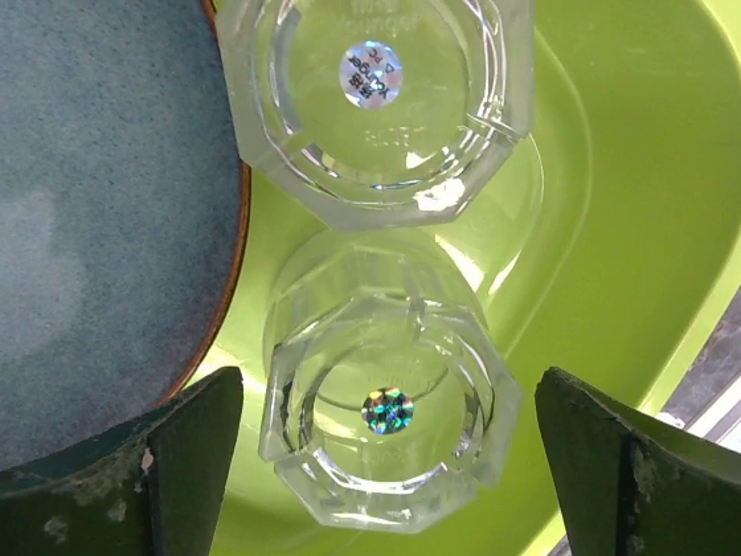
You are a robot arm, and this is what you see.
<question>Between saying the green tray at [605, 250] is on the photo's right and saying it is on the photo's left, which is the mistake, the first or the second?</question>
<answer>The second</answer>
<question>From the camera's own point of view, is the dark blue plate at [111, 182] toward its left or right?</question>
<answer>Left</answer>
